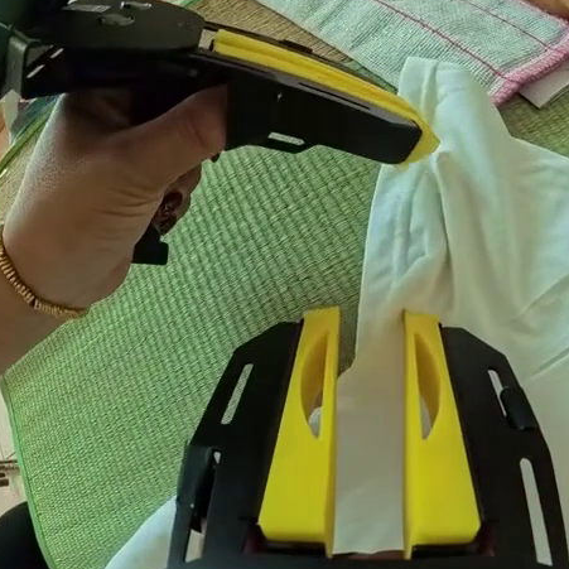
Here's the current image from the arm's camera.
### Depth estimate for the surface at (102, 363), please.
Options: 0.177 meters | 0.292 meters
0.292 meters

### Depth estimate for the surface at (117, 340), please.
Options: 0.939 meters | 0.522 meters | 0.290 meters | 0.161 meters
0.290 meters

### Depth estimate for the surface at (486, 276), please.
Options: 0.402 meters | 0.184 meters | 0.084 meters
0.184 meters

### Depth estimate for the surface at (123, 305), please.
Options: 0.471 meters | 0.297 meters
0.297 meters

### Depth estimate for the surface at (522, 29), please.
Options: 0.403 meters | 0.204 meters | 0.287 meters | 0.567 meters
0.204 meters

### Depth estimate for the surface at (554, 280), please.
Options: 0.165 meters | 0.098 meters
0.165 meters

